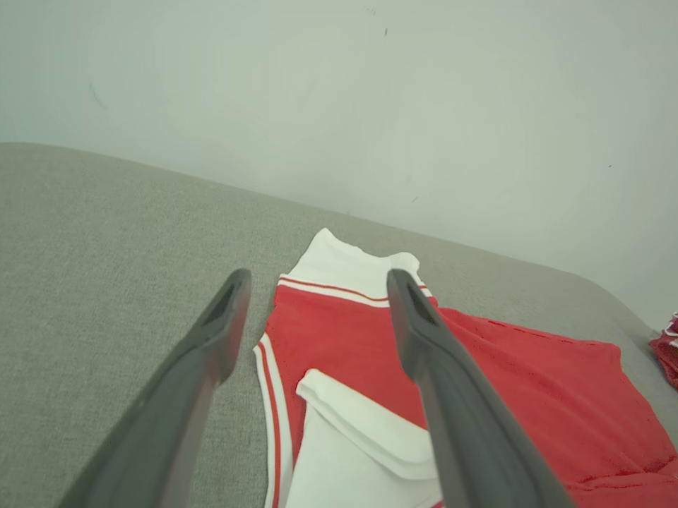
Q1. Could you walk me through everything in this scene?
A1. Two dark, blurry gripper fingers reach in from the bottom of the view toward some red and white fabric with striped trim. The fabric lies on a plain grey surface, with a pale wall behind it. A bit of something red and white also peeks in at the right edge.

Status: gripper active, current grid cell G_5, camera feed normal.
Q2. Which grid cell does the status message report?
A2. The status message reports grid cell G_5.

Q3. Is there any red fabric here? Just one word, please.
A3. Yes

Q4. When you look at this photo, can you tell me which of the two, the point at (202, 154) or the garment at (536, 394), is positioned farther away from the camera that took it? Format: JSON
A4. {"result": "point at (202, 154)"}

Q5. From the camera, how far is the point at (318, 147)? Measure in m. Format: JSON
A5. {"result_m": 0.595}

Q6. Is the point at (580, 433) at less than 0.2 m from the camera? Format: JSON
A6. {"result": false}

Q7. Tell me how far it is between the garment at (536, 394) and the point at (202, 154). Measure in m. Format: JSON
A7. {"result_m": 0.556}

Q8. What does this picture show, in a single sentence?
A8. A gripper is poised over red and white cloth items spread on a grey surface in front of a pale wall.

